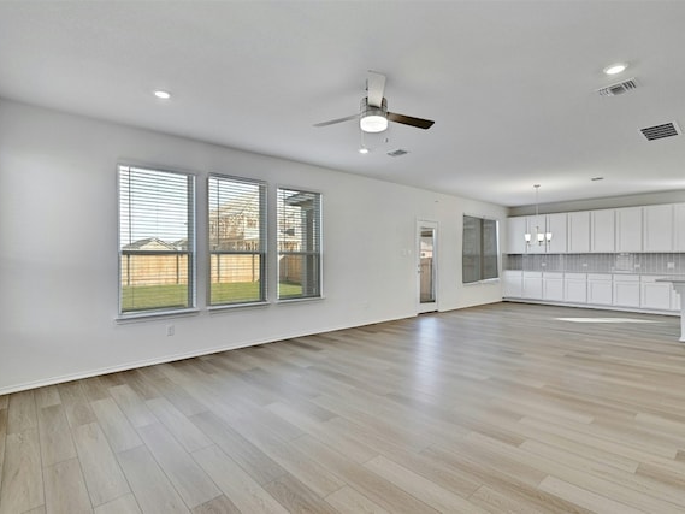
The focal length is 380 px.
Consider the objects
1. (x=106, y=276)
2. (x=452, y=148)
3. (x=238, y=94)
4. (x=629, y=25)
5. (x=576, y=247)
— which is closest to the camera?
(x=629, y=25)

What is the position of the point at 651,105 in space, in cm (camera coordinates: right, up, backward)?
(300, 147, -360)

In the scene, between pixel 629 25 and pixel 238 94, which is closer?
pixel 629 25

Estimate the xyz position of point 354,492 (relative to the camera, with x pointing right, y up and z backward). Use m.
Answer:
(0.07, -1.25, -2.00)

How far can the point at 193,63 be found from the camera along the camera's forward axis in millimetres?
2945

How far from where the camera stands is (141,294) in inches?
173

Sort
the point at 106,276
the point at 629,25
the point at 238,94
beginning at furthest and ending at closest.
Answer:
the point at 106,276
the point at 238,94
the point at 629,25

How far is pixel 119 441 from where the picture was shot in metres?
2.61

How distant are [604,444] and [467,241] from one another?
724cm

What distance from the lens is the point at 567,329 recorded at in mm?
6454

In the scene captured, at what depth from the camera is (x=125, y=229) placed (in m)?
4.24

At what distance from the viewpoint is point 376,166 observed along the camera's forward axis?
241 inches

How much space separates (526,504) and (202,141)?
190 inches

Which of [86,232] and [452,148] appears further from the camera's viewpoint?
[452,148]

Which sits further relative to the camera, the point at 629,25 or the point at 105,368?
the point at 105,368

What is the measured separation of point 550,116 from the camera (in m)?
3.92

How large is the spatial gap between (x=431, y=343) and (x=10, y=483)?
4.52 meters

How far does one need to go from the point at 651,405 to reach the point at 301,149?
4652 mm

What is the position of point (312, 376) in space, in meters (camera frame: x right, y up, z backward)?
(-0.31, -1.25, -3.96)

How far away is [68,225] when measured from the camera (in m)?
3.89

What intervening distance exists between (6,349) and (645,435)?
5349 mm

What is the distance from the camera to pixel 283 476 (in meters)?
2.16

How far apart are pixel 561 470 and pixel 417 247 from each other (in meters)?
5.87
